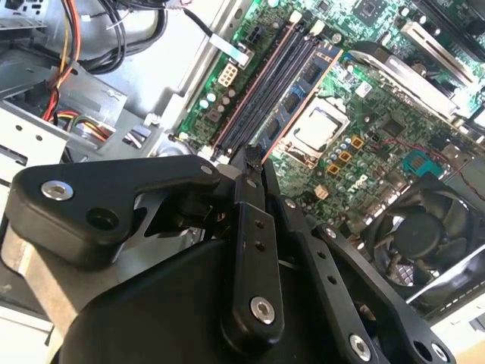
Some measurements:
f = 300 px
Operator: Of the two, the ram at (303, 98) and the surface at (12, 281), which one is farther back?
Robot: The ram at (303, 98)
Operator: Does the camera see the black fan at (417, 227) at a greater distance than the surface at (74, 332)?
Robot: Yes
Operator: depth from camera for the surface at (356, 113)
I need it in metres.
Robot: 0.303 metres
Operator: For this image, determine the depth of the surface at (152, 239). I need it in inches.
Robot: 4.0 inches
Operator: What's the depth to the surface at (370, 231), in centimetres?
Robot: 30.7 centimetres
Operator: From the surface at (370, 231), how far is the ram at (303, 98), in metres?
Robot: 0.151 metres
